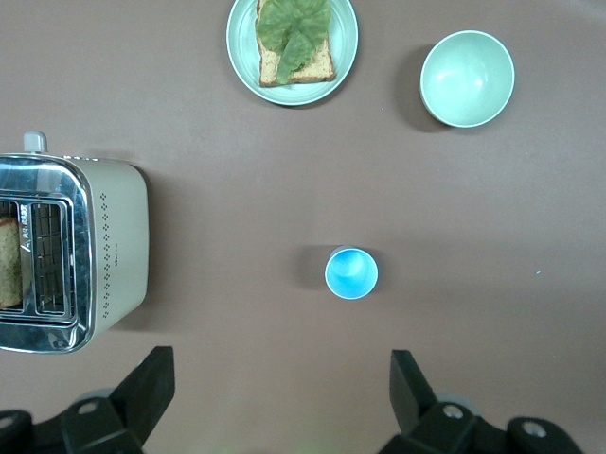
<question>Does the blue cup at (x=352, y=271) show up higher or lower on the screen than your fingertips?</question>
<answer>Higher.</answer>
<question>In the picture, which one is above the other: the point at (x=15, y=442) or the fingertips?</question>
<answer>The fingertips.</answer>
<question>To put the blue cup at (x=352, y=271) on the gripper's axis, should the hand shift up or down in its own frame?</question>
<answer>Down.</answer>
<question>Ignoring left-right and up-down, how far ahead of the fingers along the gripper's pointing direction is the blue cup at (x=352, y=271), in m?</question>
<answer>Around 0.439 metres.</answer>
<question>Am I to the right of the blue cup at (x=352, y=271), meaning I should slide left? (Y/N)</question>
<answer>N.</answer>
